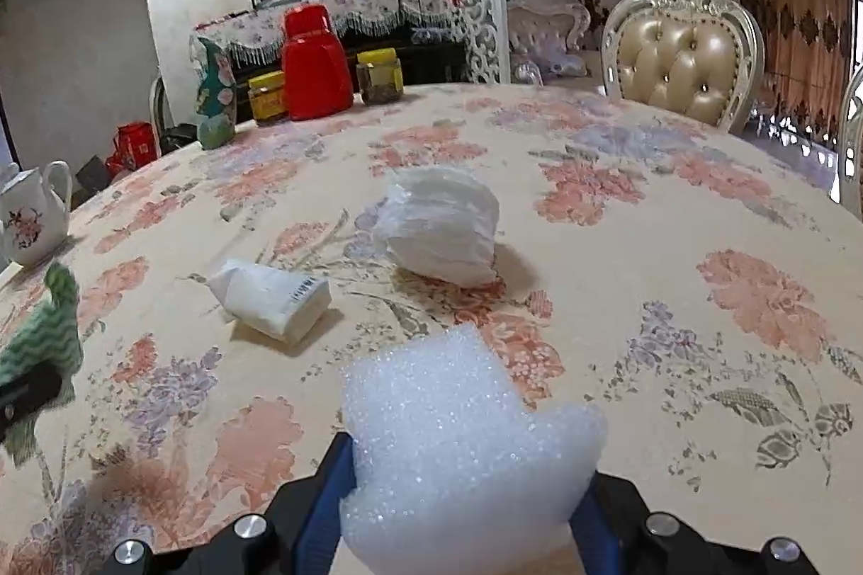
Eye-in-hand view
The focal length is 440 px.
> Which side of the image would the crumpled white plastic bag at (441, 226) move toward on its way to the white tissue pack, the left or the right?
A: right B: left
B: left
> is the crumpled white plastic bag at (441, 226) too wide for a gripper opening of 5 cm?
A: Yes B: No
A: Yes
